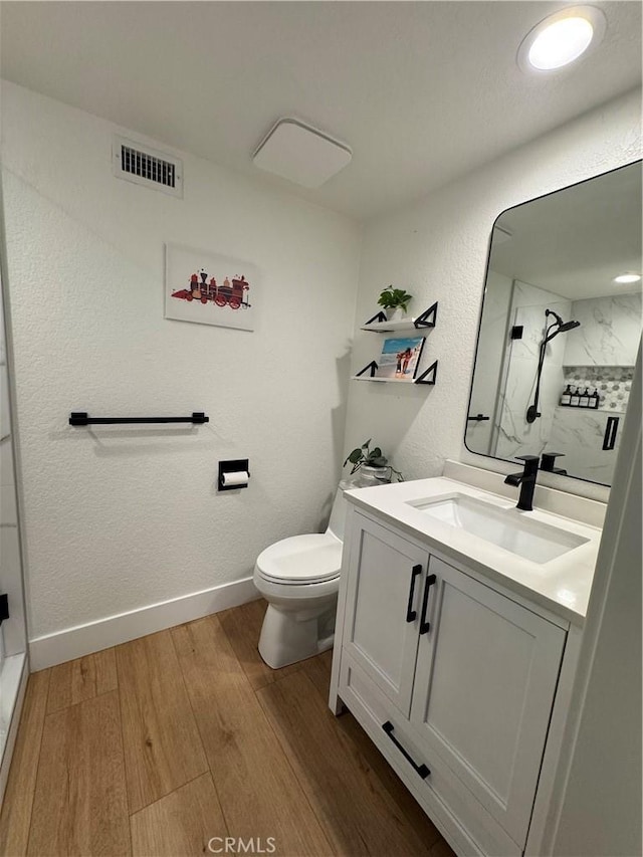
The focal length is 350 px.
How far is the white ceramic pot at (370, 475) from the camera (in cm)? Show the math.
Edge pixels: (352, 476), (391, 476)
Actual span ≈ 20.4 cm
Apparent span = 391 - 352 = 39 px
Distance = focal length * actual span / apparent span = 350 * 20.4 / 39 = 183.1 cm
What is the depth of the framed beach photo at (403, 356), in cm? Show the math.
Edge pixels: (375, 376), (425, 338)
Actual span ≈ 32.0 cm
Apparent span = sqrt((425 - 375)^2 + (376 - 338)^2) = 63 px
Distance = focal length * actual span / apparent span = 350 * 32.0 / 63 = 177.8 cm
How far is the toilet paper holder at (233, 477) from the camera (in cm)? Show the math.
Edge pixels: (217, 475), (250, 475)
Actual span ≈ 17.2 cm
Apparent span = 250 - 217 = 33 px
Distance = focal length * actual span / apparent span = 350 * 17.2 / 33 = 182.4 cm
